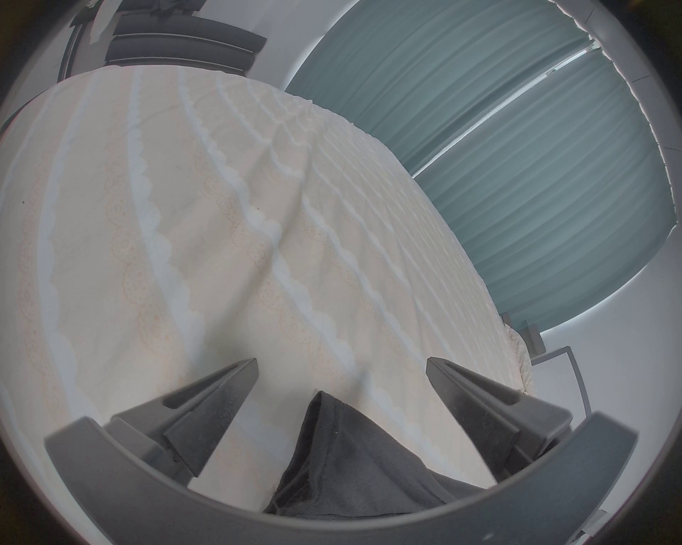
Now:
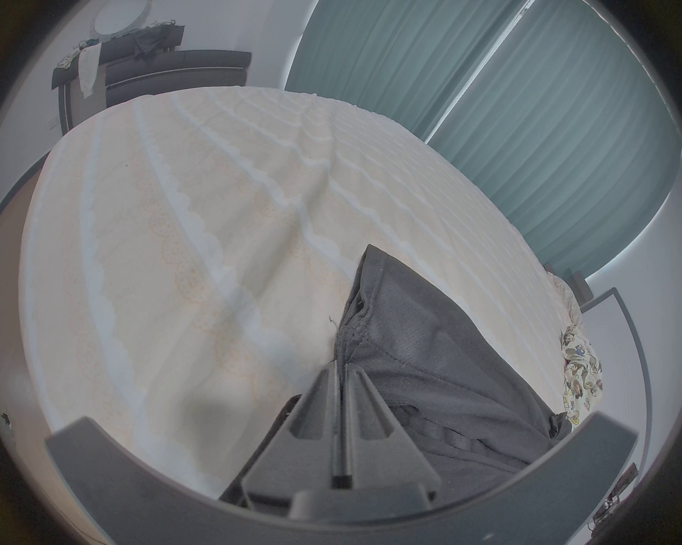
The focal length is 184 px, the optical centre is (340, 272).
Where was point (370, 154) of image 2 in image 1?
[350, 198]
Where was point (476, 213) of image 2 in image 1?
[451, 275]
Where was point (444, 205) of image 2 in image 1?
[422, 274]
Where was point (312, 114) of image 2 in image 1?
[295, 126]
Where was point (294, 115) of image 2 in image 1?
[270, 125]
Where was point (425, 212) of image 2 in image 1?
[398, 295]
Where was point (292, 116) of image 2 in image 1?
[267, 126]
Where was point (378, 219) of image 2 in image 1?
[334, 331]
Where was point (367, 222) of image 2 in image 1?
[315, 343]
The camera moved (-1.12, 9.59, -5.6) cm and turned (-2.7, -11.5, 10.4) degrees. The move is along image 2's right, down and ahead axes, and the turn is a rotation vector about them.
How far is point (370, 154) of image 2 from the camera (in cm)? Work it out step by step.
In image 1: (350, 198)
Lens distortion: too large to triangulate
Depth ≈ 31.3 cm
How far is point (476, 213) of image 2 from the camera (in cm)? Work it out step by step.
In image 1: (451, 275)
Lens distortion: too large to triangulate
Depth ≈ 44.2 cm
